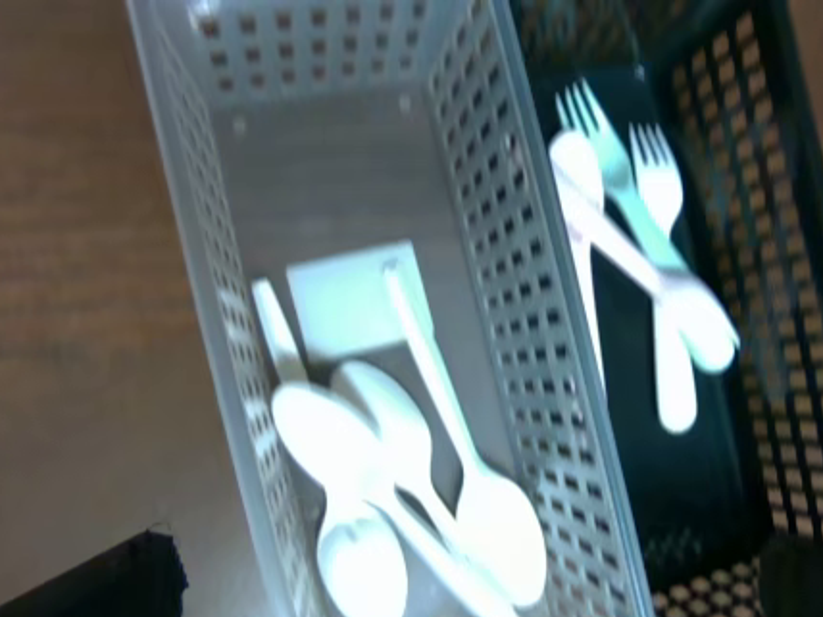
Would the jaws have to travel up or down in the wrist-cam image to be aimed directly at the grey container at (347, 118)?

up

What's the left-right separation from the fingertips to the fork at (581, 114) in centimeters?

5.8 to the right

Am I to the right of the white spoon at (325, 431), meaning I should slide left? (yes/no)

yes

Depth estimate for the fork at (581, 114), please. (in centimeters)

30.7

How far must you still advance to be level with the grey container in centimeters?

24.3

The black basket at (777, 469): still ahead of the fingertips after they advance 39 cm in the direction they face? (yes/no)

no

What direction, left or right, puts the gripper in line with the grey container?

left

which way in the cam pic up or down so the jaws face the fork at (581, 114)

up

